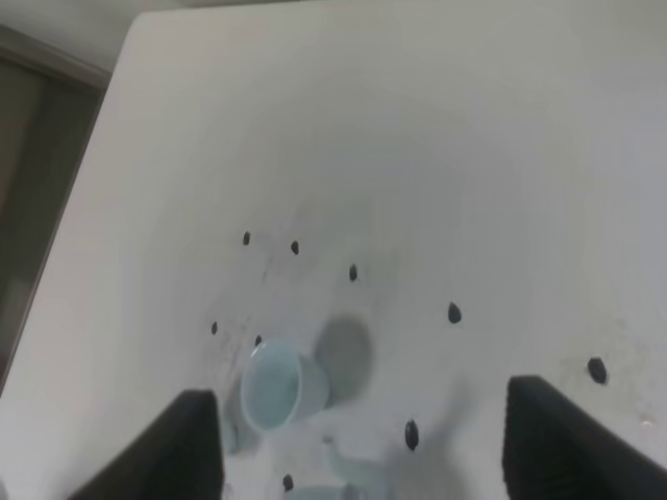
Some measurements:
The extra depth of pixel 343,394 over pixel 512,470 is 27.9 centimetres.
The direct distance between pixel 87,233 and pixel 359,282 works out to 48.7 centimetres.
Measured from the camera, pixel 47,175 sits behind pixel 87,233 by 160.9 centimetres.
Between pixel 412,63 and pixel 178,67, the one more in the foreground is pixel 412,63.
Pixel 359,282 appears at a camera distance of 41.0 centimetres.
